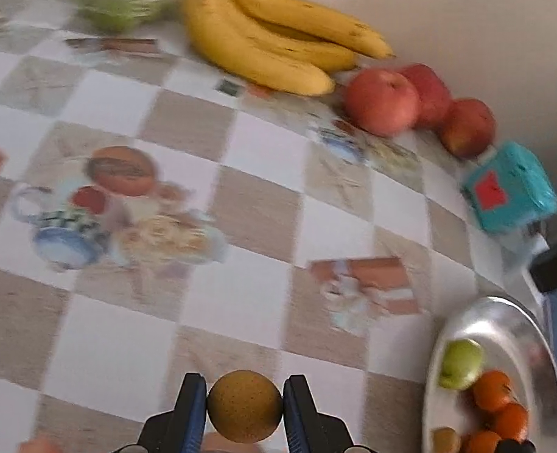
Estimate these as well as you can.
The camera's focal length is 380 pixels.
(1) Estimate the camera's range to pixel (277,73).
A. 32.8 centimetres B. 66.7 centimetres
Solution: A
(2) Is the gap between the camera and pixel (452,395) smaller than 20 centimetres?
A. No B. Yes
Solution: A
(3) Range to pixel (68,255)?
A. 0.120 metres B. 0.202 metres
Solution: B
